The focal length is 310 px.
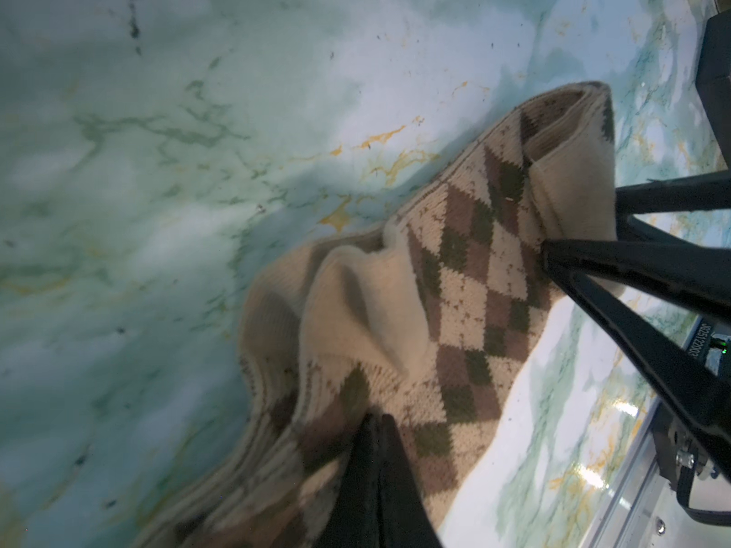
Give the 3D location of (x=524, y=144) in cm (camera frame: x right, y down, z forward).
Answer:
(6.4, -4.9, 12.0)

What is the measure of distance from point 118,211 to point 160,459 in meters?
0.05

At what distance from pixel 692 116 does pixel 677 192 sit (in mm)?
237

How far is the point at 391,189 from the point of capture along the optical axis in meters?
0.10

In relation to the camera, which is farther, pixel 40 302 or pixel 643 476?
pixel 643 476

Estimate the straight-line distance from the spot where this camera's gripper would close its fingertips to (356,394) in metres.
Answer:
0.02

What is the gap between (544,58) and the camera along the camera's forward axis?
0.443 feet

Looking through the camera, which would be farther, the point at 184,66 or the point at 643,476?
the point at 643,476

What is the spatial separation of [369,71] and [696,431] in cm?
14.6

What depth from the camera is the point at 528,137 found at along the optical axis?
0.12 metres

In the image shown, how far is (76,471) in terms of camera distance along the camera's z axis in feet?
0.23

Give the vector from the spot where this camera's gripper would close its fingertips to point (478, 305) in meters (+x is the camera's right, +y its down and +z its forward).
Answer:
(0.040, -0.034, 0.016)

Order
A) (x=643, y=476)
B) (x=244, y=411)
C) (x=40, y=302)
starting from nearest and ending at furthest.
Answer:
(x=40, y=302) → (x=244, y=411) → (x=643, y=476)

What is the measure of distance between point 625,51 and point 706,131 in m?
0.17

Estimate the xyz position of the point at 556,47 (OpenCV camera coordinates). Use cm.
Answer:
(9.2, -10.3, 13.9)

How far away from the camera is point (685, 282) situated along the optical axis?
7.8cm

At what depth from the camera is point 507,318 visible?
12.2 centimetres

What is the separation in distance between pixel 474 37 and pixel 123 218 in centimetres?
12.9

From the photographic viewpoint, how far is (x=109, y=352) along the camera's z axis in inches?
2.73

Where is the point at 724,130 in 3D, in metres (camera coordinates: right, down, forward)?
(0.327, -0.121, 0.259)

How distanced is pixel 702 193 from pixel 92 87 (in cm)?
16.9

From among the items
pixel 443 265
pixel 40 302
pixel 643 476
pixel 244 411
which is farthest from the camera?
pixel 643 476

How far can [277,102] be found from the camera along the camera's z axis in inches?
3.18

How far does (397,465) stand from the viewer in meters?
0.07

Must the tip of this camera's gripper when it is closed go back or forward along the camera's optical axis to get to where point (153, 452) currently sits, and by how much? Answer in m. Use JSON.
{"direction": "back", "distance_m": 0.022}

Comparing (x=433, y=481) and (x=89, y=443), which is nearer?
(x=89, y=443)

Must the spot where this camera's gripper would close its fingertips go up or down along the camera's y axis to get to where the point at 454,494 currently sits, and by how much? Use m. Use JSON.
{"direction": "down", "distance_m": 0.029}
